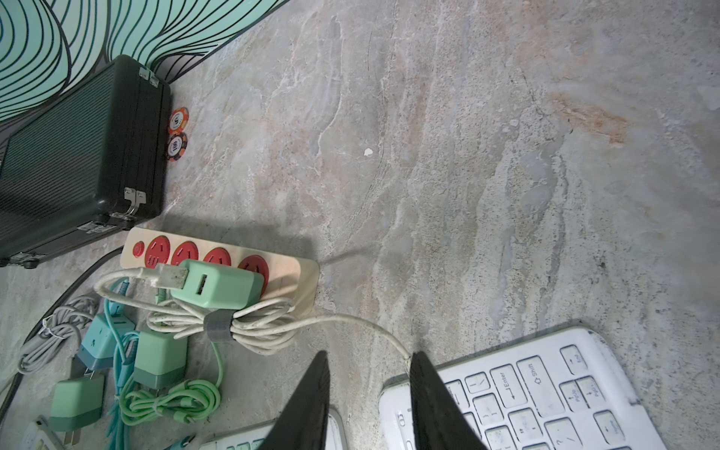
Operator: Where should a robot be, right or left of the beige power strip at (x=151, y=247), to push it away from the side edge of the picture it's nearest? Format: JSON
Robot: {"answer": "left"}
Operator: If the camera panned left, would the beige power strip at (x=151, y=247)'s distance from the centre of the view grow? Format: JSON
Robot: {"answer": "no"}
